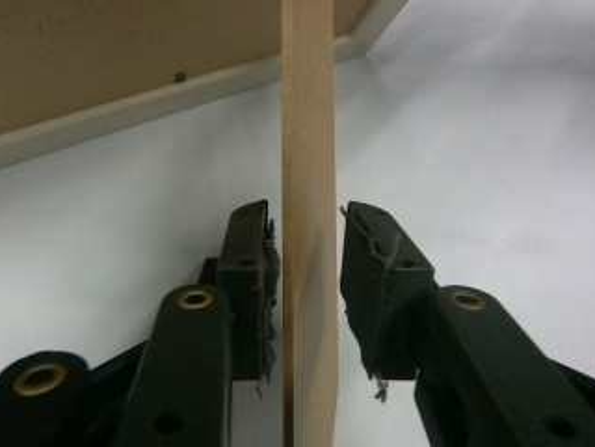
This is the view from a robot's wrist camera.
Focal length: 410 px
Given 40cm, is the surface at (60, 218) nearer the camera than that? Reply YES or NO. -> YES
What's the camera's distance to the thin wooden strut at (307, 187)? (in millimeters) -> 85mm.
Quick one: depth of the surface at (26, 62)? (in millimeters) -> The surface at (26, 62) sits about 138mm away.
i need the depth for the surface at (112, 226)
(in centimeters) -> It's about 17.1cm away.
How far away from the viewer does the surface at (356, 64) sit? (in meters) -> It's roughly 0.250m from the lens.
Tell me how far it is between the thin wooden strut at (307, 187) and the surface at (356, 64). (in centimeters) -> They're about 19.1cm apart.
